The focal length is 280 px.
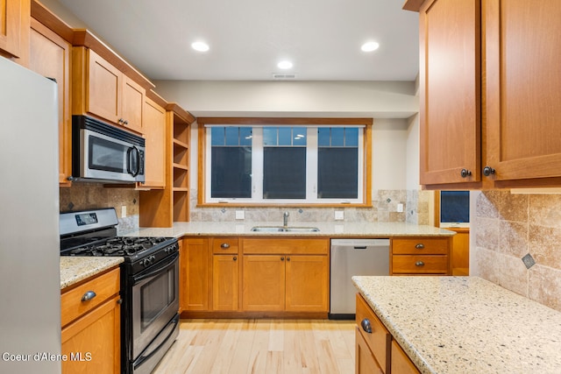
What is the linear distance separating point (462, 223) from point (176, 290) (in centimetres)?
331

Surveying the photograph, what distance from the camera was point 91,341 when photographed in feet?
4.74

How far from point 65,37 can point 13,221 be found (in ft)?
4.18

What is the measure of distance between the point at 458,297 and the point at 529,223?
397 millimetres

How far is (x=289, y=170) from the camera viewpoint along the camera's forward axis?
11.7 ft

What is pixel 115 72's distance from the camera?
1.96m

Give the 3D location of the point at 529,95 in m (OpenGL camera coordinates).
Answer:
(0.66, 0.24, -0.75)

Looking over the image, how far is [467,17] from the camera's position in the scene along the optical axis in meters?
0.98

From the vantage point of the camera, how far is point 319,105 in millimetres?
3176

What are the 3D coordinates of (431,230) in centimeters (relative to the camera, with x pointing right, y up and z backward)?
(149, -43, -279)

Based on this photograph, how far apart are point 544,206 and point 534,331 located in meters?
0.46

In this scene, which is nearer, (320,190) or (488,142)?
(488,142)

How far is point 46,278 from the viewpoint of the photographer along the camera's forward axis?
96 cm

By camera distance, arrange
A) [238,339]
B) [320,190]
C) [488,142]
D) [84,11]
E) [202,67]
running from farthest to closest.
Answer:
[320,190] > [202,67] > [238,339] > [84,11] > [488,142]

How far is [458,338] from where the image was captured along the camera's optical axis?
82cm

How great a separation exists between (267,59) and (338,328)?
103 inches

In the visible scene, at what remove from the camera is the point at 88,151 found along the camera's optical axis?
1.67m

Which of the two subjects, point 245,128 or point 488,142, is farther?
point 245,128

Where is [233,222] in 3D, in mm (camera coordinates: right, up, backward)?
(-572, -428, -3451)

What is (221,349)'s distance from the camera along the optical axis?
228 centimetres

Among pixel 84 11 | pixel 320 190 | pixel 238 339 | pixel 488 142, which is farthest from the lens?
pixel 320 190

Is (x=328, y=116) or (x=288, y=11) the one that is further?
(x=328, y=116)

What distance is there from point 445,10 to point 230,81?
2.44 m
